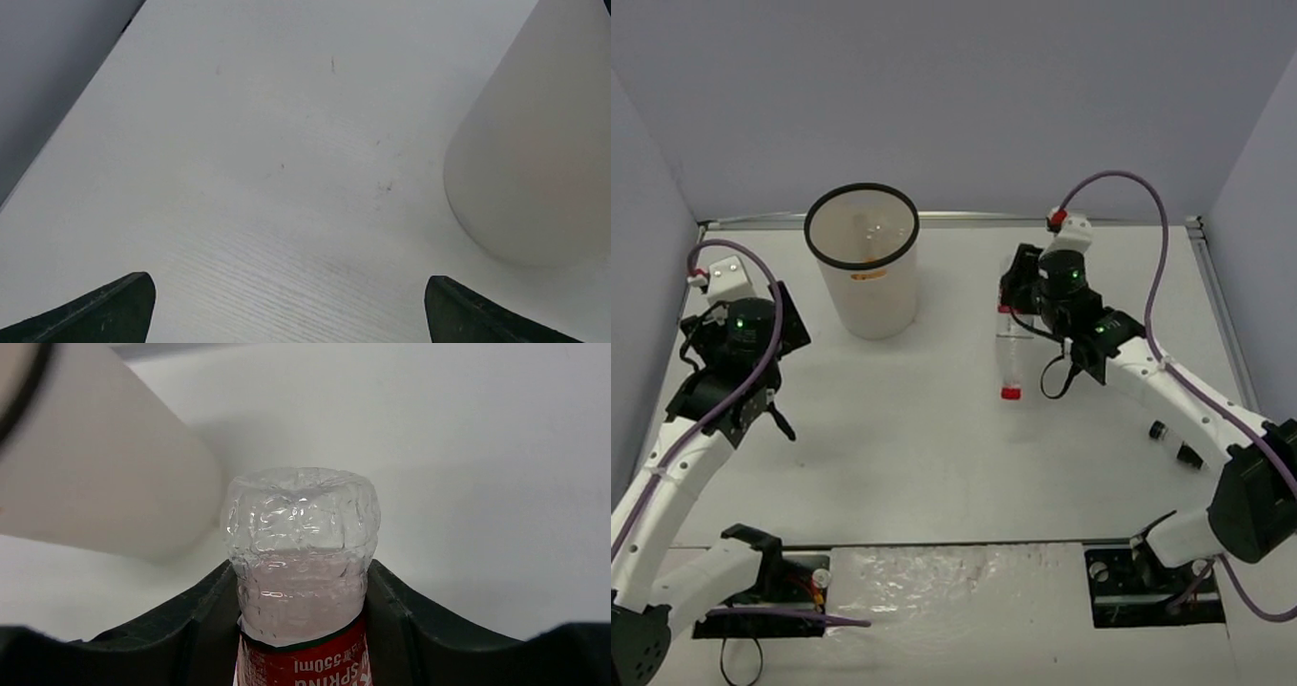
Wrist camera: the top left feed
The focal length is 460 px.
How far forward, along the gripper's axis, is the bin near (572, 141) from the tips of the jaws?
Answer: 9.9 cm.
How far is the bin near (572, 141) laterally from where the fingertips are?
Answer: Right 13.7 cm.
